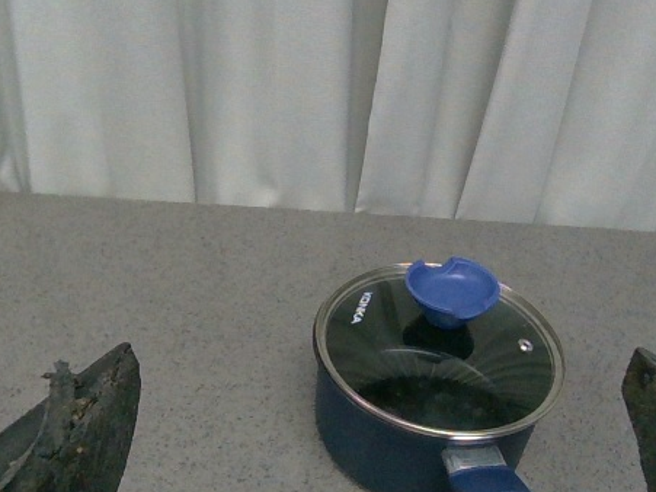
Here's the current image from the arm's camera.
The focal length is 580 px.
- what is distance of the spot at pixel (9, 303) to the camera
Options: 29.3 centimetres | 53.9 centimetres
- 53.9 centimetres
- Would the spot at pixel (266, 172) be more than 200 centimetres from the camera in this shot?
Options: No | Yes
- No
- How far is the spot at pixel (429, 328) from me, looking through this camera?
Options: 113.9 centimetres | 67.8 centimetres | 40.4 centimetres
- 40.4 centimetres
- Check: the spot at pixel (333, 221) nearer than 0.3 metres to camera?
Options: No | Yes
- No
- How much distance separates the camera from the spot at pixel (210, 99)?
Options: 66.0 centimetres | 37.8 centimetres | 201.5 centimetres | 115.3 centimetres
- 66.0 centimetres
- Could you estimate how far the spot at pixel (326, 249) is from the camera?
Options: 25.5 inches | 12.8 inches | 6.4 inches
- 25.5 inches
